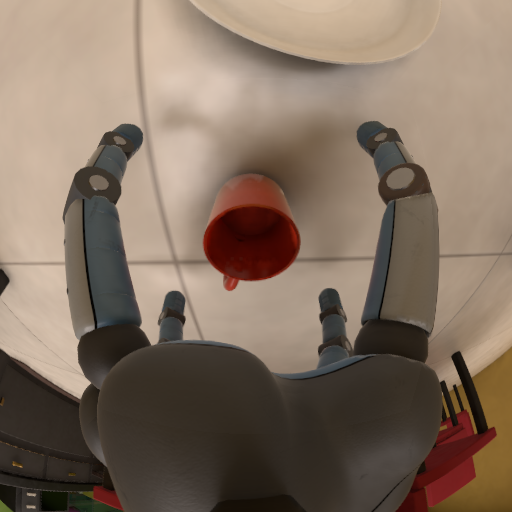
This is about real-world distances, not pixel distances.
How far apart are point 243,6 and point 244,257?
0.676 ft

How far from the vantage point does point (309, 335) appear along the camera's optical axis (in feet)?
1.24

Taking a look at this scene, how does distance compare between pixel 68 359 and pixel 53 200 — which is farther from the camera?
pixel 68 359

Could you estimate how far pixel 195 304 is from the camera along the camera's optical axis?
0.31m

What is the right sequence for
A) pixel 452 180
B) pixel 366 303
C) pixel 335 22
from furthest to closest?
pixel 452 180
pixel 335 22
pixel 366 303

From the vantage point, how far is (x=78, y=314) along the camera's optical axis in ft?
0.15

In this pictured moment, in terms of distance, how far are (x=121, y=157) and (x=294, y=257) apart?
13.2cm

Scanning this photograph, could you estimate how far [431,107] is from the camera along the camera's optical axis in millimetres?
138

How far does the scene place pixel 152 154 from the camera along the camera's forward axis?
17.2 centimetres

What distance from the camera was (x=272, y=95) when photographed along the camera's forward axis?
146 millimetres

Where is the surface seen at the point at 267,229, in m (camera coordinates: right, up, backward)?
(0.011, 0.026, -0.222)

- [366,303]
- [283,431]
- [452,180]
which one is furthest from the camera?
[452,180]

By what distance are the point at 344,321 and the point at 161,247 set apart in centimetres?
20.4

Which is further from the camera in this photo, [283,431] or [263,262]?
[263,262]

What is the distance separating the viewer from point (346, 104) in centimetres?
14.8

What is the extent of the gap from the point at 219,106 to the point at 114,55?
4.24 inches

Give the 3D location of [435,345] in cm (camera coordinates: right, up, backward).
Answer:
(56.5, -28.2, -51.8)

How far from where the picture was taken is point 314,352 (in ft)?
1.40

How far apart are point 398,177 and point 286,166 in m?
0.13

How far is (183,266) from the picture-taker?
259 mm

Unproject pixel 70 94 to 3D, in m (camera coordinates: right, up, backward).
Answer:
(-0.169, 0.147, -0.119)

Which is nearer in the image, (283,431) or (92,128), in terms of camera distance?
(283,431)

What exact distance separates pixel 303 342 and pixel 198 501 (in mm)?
408
